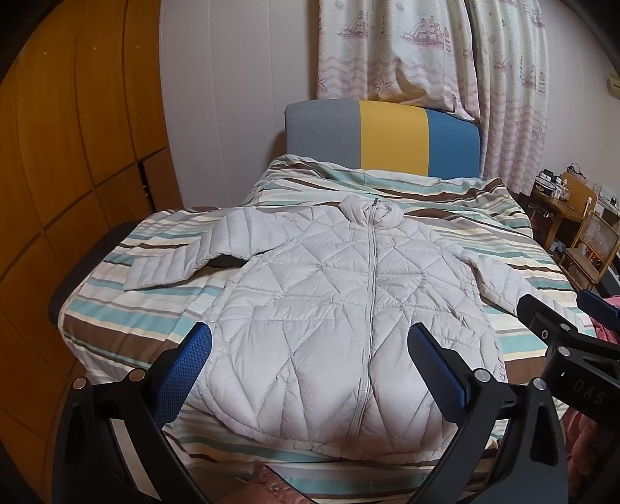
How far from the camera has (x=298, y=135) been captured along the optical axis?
3.618ft

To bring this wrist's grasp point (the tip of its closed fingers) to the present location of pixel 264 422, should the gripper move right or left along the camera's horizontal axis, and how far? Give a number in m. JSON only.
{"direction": "left", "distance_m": 0.060}

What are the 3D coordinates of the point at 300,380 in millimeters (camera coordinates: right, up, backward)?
(-13, -157, -285)

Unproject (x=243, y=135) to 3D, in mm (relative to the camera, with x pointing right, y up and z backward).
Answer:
(-443, 820, -1388)

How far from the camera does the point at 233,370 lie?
11.48 inches

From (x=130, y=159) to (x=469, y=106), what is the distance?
2.04 metres

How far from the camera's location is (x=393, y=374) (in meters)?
0.28

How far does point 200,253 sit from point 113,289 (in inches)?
11.12

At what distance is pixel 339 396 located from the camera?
269mm

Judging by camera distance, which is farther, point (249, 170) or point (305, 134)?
point (249, 170)

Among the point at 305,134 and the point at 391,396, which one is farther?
the point at 305,134

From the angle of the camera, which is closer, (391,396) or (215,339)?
(391,396)

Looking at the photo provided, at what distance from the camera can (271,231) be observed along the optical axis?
538 millimetres

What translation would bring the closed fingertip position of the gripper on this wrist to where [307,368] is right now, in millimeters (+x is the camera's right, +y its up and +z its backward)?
(-5, -109, -166)

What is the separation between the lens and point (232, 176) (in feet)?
5.17

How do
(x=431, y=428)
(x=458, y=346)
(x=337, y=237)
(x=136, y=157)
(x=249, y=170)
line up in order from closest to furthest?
(x=431, y=428) → (x=458, y=346) → (x=337, y=237) → (x=136, y=157) → (x=249, y=170)

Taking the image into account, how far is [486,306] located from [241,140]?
5.189 feet

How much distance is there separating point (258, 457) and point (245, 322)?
0.690ft

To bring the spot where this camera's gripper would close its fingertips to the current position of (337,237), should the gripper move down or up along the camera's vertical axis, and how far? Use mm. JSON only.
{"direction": "up", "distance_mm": 87}

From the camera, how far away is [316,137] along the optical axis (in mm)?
1101

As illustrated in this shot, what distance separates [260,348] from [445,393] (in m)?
0.29

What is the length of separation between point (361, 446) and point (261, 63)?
170.5 cm

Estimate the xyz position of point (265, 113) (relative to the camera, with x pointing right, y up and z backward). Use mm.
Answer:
(-290, 924, -1293)

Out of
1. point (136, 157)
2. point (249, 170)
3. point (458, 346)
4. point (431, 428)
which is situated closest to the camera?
point (431, 428)

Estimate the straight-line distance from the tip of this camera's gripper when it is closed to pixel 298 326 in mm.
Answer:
235

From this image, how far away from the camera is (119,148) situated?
923mm

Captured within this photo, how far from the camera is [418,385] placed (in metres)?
0.27
